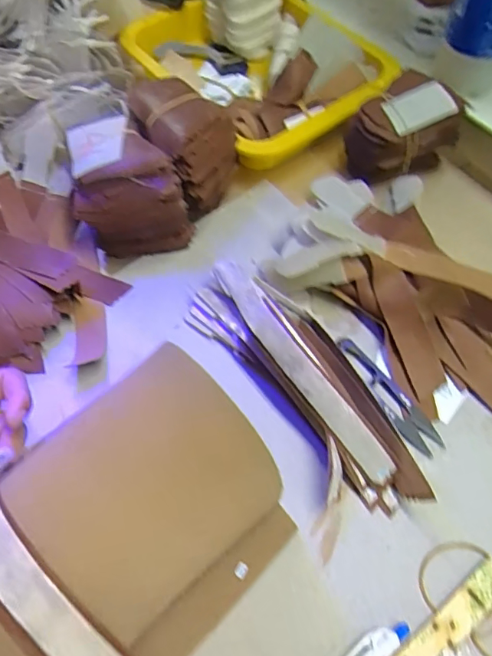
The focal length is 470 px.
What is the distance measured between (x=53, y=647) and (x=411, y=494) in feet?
0.694

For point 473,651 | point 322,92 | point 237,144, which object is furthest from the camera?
point 322,92

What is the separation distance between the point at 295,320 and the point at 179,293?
105 millimetres

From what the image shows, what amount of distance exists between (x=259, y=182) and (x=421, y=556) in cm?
33.8

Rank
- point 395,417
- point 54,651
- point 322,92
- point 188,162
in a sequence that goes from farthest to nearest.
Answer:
point 322,92
point 188,162
point 395,417
point 54,651

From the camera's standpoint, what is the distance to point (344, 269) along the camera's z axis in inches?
13.96

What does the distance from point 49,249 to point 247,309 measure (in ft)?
0.554

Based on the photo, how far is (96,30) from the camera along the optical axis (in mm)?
481

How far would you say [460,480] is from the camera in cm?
31.4

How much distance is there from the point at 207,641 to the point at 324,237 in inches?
11.02

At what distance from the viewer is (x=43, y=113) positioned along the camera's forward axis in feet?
1.419

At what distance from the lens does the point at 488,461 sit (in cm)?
31.9

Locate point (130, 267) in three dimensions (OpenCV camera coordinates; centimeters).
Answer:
(-10.0, -5.3, 40.8)

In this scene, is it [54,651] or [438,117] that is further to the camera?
[438,117]

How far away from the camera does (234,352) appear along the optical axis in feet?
1.177

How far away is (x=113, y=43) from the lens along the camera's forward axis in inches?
19.36

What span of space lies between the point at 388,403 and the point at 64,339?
9.99 inches

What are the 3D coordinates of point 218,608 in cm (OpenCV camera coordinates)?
(-1.7, 16.6, 27.7)

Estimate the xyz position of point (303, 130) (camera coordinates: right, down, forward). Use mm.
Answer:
(52, -179, 424)

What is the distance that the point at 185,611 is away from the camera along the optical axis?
27.3 centimetres

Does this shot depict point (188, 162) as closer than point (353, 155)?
Yes

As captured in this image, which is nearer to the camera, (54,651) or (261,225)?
(54,651)

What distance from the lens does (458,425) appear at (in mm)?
332
